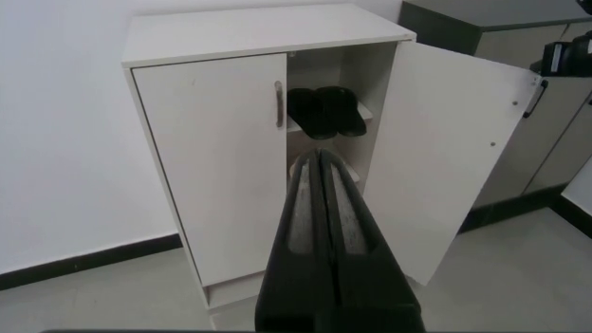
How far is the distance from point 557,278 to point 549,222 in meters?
0.250

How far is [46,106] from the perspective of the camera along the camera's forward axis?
631 millimetres

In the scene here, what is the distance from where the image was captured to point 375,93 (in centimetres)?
64.5

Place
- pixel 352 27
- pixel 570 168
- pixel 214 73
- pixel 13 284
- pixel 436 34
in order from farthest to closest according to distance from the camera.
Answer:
pixel 570 168, pixel 13 284, pixel 436 34, pixel 352 27, pixel 214 73

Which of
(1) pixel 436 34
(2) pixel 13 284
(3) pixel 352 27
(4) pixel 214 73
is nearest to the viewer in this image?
(4) pixel 214 73

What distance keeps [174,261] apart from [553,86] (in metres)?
1.107

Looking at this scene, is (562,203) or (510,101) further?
(562,203)

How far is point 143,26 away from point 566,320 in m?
1.251

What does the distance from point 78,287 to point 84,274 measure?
4.1 centimetres

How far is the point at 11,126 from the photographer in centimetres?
63.3

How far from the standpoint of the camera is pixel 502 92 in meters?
0.491

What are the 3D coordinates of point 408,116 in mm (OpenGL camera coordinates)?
(211, 94, -592)

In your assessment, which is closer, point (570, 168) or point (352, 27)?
point (352, 27)

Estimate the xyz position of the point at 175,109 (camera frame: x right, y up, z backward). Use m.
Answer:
(-0.174, 0.082, -0.454)

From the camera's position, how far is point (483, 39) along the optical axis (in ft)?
1.884

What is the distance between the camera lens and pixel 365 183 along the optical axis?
2.439ft

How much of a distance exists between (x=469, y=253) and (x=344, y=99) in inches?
28.08

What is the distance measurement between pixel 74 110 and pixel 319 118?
510mm

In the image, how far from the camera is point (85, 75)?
2.036 ft

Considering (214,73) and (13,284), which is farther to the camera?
(13,284)

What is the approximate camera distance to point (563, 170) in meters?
1.042

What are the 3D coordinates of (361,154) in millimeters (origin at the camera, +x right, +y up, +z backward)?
(154, 29, -738)

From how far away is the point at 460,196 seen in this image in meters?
0.637
